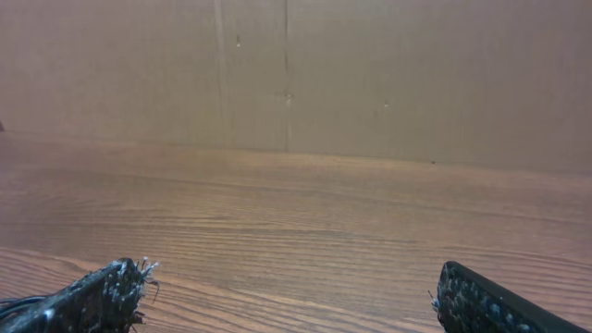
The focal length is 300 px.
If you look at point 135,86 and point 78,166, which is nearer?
point 78,166

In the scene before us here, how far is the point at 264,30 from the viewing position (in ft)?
1.87

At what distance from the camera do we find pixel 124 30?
63.5 centimetres

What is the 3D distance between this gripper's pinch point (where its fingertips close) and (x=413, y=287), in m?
0.27

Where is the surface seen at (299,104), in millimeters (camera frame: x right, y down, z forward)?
(12, -123, 611)

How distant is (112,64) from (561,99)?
886mm

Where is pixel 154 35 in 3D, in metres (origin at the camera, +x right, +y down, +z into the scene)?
(-0.292, -0.270, 0.623)

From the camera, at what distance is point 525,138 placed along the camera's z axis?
0.54 meters

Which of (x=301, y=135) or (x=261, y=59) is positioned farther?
(x=301, y=135)

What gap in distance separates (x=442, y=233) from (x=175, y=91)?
58.9 cm

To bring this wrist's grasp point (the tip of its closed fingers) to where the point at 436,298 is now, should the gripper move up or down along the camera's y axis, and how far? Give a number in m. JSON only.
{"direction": "down", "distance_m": 0.101}

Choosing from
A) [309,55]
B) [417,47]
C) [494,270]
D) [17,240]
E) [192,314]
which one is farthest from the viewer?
[309,55]

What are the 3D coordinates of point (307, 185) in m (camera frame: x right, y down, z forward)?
(0.024, 0.035, 0.519)

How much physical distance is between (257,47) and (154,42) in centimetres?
22.8

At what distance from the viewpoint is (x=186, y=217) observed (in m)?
0.44

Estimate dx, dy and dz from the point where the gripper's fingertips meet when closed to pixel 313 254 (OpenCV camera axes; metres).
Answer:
(0.024, 0.075, 0.271)

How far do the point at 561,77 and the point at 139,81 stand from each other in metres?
0.81

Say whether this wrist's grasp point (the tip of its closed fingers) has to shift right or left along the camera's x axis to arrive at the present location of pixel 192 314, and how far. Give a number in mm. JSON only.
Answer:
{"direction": "left", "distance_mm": 99}

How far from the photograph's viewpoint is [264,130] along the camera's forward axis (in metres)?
0.65

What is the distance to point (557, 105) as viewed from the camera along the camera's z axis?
20.04 inches

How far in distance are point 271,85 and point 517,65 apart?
17.14 inches

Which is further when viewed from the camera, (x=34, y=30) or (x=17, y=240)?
(x=34, y=30)

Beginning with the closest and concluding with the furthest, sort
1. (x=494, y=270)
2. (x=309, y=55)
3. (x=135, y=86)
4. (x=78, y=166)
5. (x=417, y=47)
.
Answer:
(x=494, y=270)
(x=417, y=47)
(x=309, y=55)
(x=78, y=166)
(x=135, y=86)

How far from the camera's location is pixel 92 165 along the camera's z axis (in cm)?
61.6

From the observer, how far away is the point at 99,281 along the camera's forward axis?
0.251ft

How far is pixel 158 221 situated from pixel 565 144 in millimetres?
696

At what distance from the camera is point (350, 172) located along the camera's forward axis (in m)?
0.56
